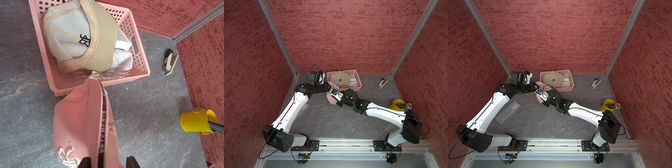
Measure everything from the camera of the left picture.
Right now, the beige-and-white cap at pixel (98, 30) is 37.3 centimeters from the gripper tips.
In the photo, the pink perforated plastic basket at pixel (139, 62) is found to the right of the gripper.
